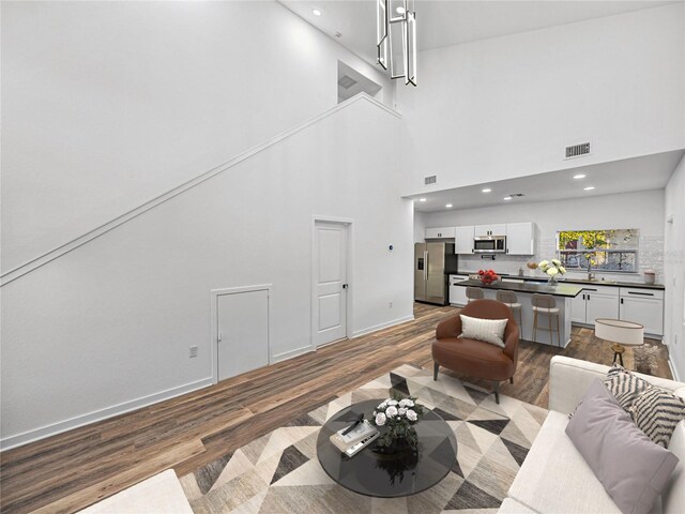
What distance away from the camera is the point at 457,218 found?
7852 mm

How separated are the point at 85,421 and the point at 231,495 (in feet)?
6.11

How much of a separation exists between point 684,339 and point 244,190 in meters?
5.23

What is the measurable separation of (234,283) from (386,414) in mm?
2543

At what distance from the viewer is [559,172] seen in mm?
4145

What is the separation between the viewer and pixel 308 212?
434 cm

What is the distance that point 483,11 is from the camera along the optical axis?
4195 millimetres

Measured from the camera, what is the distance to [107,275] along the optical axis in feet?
8.98

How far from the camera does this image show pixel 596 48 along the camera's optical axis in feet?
12.2

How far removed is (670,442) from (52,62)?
5.14 m

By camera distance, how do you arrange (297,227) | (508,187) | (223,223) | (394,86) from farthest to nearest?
1. (394,86)
2. (508,187)
3. (297,227)
4. (223,223)

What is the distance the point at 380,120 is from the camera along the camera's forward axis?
5.53 meters

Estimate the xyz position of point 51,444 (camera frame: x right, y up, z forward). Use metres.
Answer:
(-2.48, -1.60, 2.38)

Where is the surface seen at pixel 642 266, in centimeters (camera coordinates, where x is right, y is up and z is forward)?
(569, -17, 530)

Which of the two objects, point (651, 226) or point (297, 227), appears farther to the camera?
point (651, 226)

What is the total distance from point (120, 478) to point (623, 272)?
8.00 m

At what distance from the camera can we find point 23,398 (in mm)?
2379

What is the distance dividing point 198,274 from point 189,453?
5.87ft

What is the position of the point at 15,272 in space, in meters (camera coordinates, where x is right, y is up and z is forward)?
(-2.74, -0.13, 2.34)

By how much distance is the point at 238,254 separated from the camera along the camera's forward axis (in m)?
3.62

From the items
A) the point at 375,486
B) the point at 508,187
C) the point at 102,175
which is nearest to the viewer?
the point at 375,486

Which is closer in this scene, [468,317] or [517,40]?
[468,317]

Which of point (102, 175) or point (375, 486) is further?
point (102, 175)
